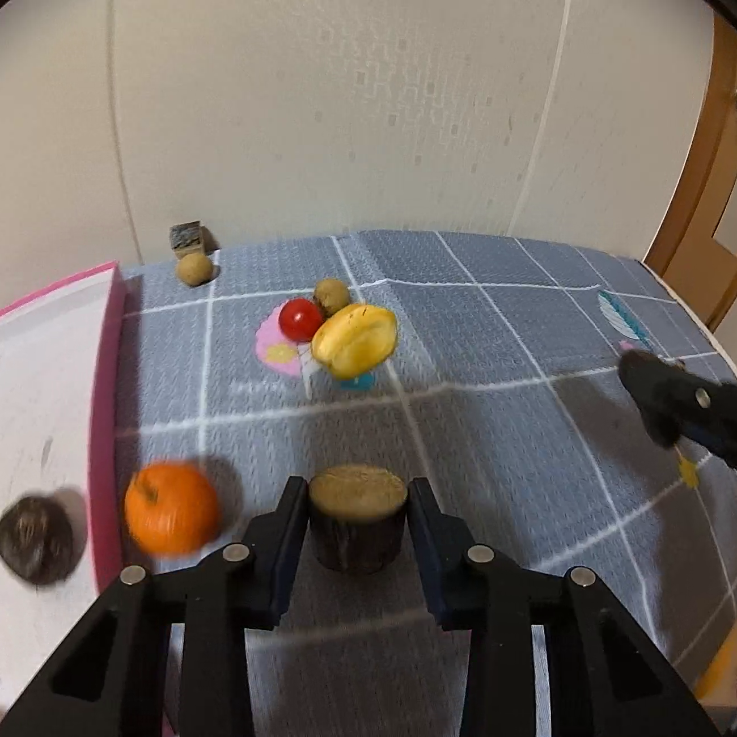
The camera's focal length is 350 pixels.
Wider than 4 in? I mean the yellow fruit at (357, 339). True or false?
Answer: False
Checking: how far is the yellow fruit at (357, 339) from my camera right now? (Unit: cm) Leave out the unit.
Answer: 18.4
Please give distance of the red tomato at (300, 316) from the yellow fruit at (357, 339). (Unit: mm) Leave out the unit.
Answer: 36
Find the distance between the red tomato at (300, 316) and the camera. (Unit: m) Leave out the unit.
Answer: 0.191
